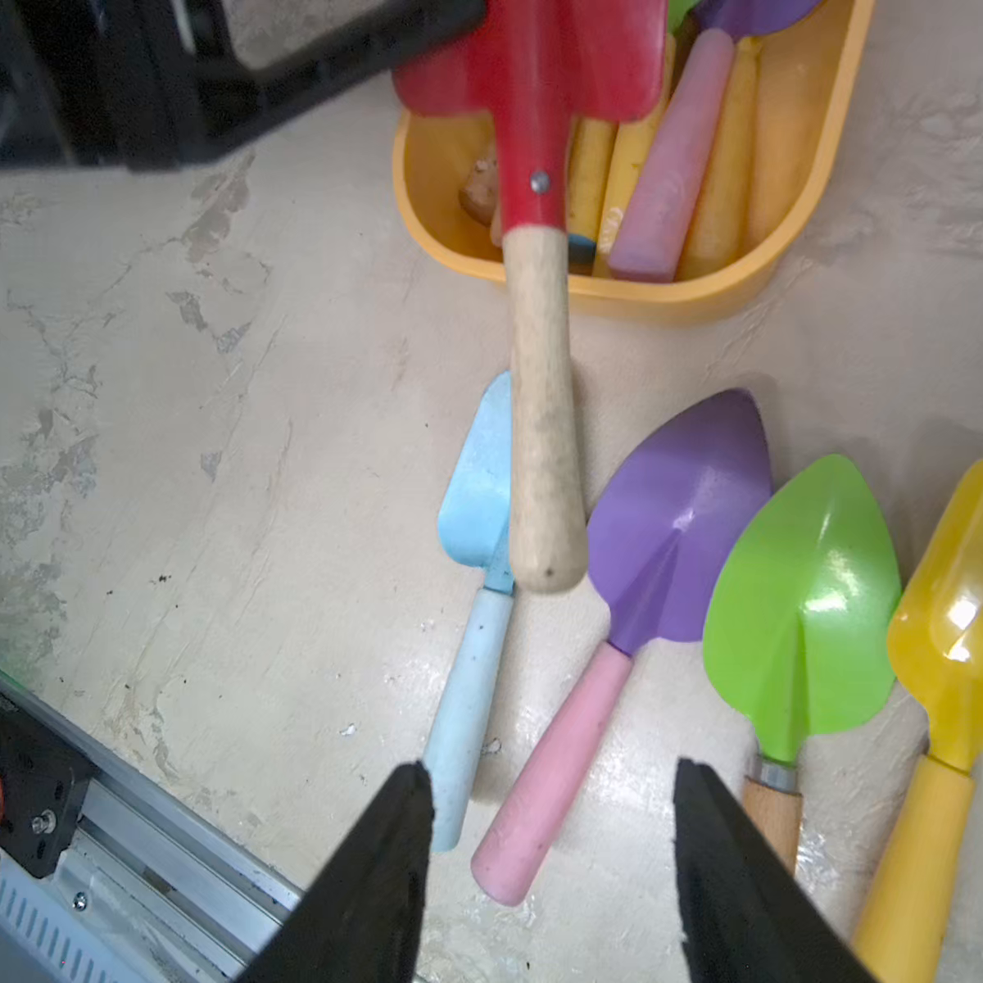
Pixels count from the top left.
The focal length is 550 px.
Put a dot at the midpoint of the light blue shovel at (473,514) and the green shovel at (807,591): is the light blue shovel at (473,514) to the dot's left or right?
left

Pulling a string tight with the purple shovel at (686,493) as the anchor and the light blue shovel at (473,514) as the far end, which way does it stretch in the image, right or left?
left

